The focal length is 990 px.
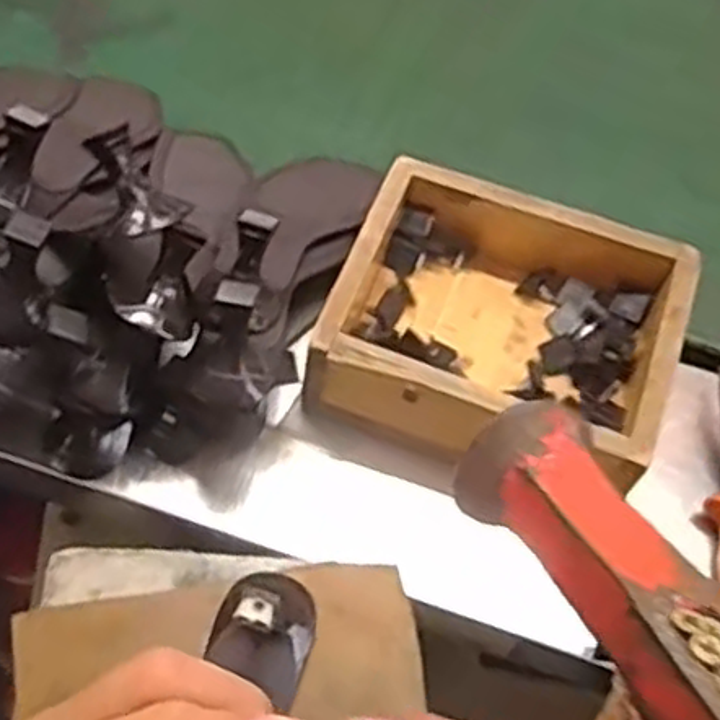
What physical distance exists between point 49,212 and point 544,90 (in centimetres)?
41.2

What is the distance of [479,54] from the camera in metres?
0.78

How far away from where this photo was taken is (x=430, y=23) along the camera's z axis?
0.78 meters

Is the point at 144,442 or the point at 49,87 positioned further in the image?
the point at 49,87

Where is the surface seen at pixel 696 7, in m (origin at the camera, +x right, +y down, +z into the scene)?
(0.250, -0.263, 0.797)

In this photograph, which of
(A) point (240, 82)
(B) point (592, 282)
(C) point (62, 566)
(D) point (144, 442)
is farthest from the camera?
(A) point (240, 82)

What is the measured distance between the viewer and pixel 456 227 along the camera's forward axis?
0.60 meters

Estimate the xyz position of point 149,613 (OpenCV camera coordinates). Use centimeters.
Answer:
(-10.0, 12.1, 45.6)

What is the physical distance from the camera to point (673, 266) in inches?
22.69

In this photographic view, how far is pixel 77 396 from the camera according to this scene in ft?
1.61

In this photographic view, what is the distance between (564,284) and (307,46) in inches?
11.49

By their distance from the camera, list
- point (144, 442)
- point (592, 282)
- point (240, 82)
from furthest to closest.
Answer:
point (240, 82), point (592, 282), point (144, 442)

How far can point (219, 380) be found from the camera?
0.48 meters

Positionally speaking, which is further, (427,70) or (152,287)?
(427,70)

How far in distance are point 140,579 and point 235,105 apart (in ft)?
1.25

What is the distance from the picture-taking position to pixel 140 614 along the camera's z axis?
0.46 m

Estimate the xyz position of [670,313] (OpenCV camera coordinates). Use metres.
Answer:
(0.164, -0.023, 0.549)

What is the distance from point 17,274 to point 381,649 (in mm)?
257

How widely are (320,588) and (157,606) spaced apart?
79 millimetres

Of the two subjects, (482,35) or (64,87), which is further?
(482,35)

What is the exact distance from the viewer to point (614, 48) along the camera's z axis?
786 millimetres

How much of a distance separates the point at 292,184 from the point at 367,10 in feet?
0.68

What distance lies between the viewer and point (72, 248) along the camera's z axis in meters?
0.52
